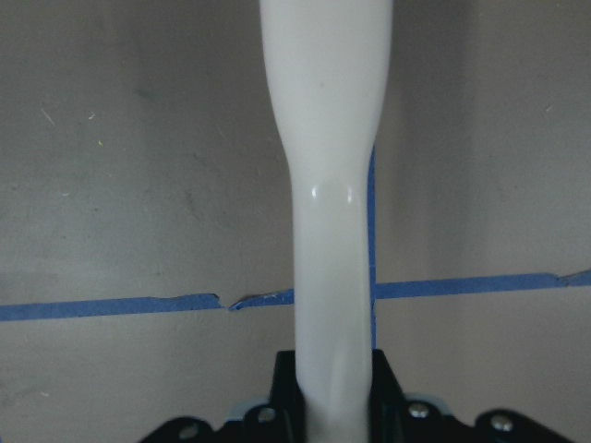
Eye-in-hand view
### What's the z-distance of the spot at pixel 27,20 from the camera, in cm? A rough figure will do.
It's about 20 cm away.

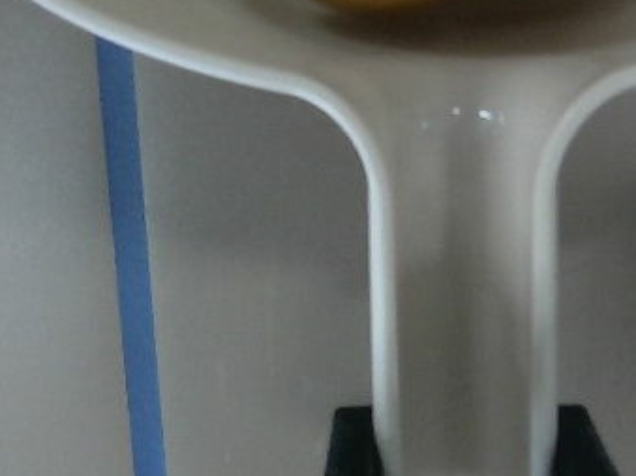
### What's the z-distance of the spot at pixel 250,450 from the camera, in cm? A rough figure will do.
It's about 25 cm away.

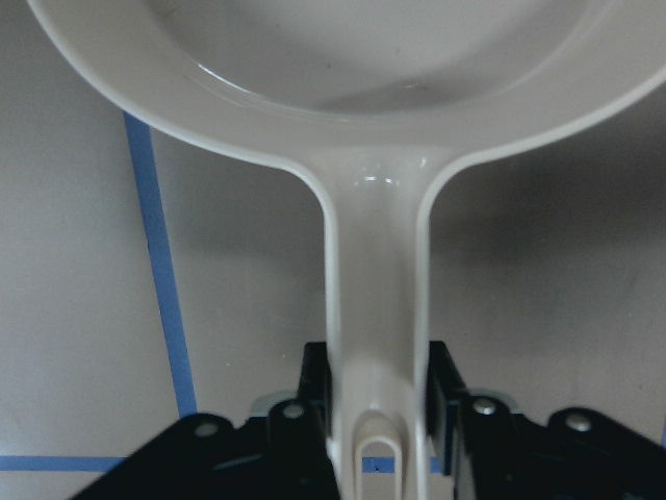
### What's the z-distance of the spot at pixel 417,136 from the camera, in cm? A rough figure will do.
It's about 17 cm away.

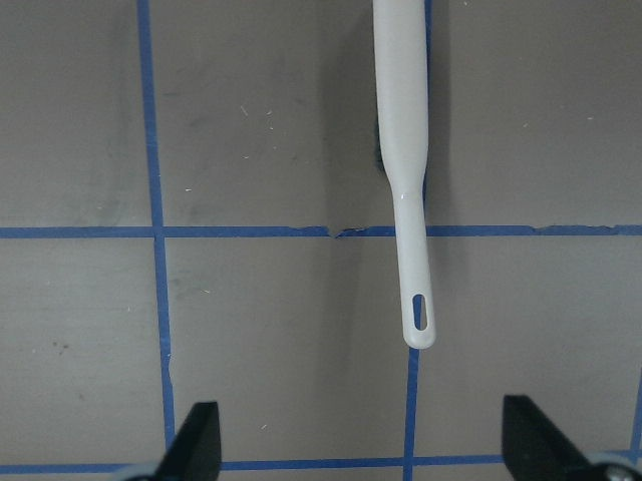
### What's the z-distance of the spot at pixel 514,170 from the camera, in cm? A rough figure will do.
It's about 42 cm away.

